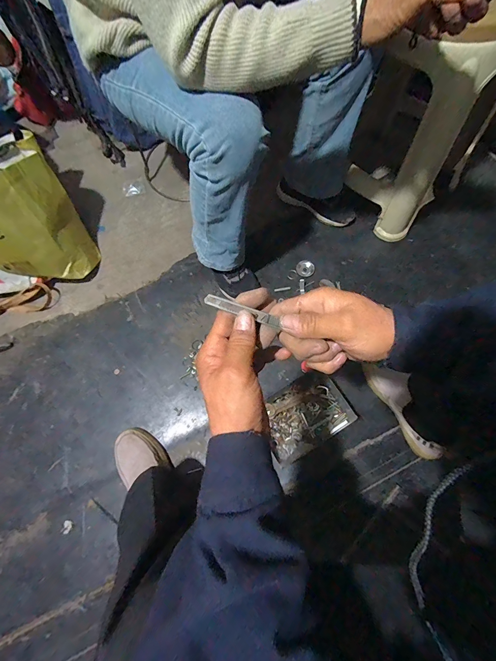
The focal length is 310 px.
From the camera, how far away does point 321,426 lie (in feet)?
2.112

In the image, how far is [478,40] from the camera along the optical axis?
469 millimetres

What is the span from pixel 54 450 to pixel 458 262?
104.7 centimetres

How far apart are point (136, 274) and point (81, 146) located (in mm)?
465

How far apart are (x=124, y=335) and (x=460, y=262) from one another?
33.93 inches

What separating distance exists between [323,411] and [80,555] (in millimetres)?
539

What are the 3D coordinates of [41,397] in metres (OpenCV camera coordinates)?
(-0.461, 0.151, 0.695)

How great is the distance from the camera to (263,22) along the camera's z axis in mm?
355

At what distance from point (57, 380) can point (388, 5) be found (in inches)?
32.81

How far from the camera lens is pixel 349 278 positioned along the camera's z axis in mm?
798

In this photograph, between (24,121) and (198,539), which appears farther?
(24,121)

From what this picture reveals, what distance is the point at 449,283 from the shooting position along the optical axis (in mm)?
775

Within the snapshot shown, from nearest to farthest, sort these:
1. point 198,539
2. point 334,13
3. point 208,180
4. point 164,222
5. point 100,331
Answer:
1. point 198,539
2. point 334,13
3. point 208,180
4. point 100,331
5. point 164,222

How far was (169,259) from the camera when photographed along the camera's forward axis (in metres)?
0.823

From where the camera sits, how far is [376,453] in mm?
645

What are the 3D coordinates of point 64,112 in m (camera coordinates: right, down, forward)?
(-0.544, -0.648, 0.922)

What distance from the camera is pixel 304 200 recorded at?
835mm

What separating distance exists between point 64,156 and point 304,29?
83.6 centimetres

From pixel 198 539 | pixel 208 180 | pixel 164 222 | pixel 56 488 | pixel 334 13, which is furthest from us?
pixel 164 222

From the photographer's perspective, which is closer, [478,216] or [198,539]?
[198,539]

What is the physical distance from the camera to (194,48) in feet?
1.213

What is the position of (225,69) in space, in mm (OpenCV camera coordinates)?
(-28, -324, 386)
